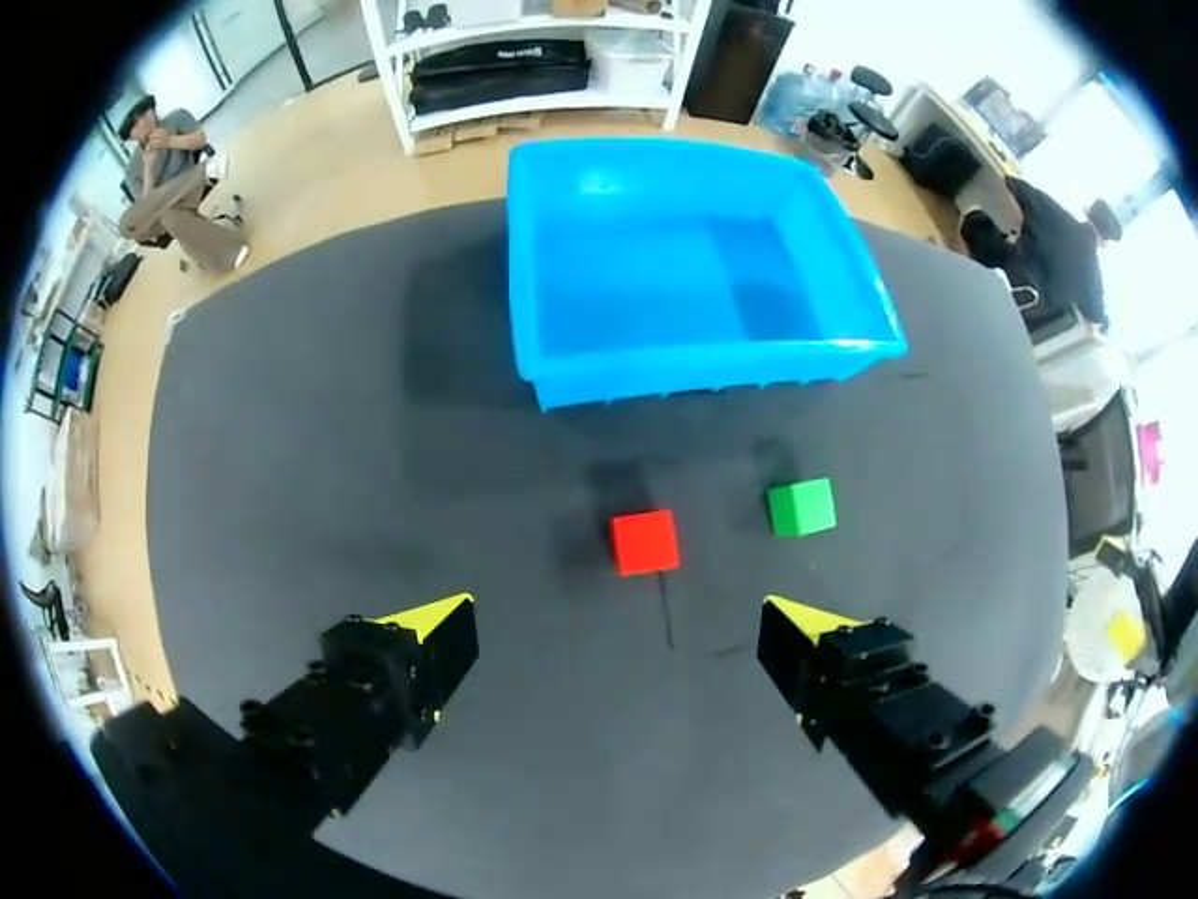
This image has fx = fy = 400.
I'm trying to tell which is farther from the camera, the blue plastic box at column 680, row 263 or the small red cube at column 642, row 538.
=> The blue plastic box
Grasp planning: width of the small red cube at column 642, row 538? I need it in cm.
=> Around 3.1 cm
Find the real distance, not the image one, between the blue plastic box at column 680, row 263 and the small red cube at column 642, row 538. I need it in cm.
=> Around 19.1 cm
